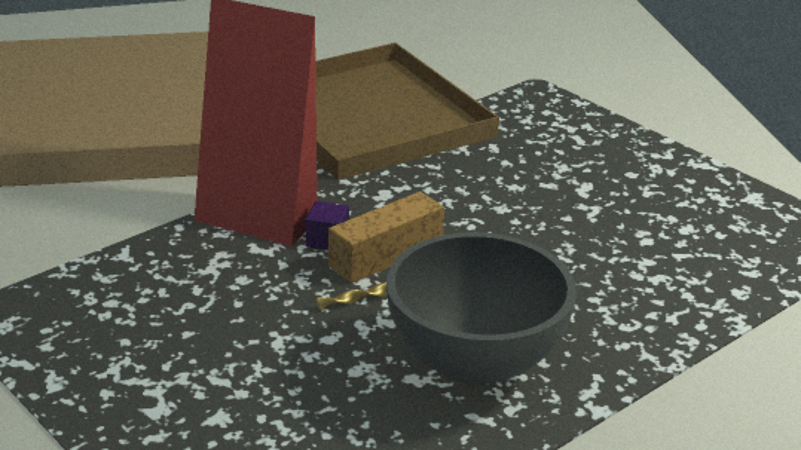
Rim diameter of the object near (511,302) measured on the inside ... 9.6 cm
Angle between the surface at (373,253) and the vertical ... 0 degrees
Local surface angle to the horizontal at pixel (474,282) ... 61 degrees
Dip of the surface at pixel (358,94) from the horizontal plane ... 0 degrees
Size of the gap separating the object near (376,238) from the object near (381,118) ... 8.3 cm
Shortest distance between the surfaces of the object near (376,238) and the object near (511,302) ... 5.7 cm
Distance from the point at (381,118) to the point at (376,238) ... 21.3 cm
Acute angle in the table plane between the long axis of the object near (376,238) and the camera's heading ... 50 degrees
